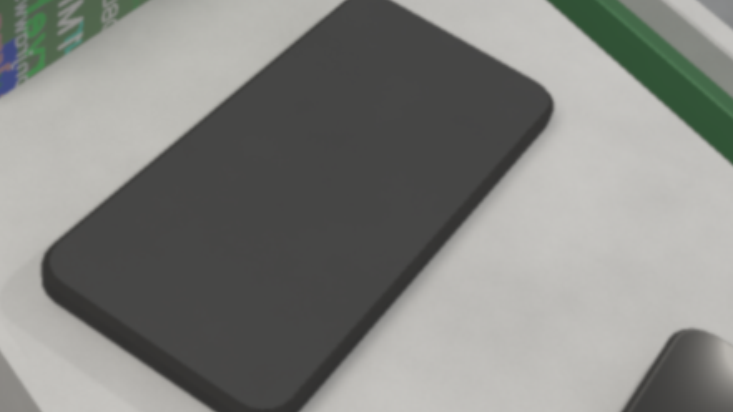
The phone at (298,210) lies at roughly 0.339 meters from the camera.
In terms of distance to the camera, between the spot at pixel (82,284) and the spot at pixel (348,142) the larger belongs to the spot at pixel (348,142).
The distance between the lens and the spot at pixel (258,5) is 0.404 meters.
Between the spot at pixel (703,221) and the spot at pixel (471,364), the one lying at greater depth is the spot at pixel (703,221).
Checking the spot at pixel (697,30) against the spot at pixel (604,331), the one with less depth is the spot at pixel (604,331).
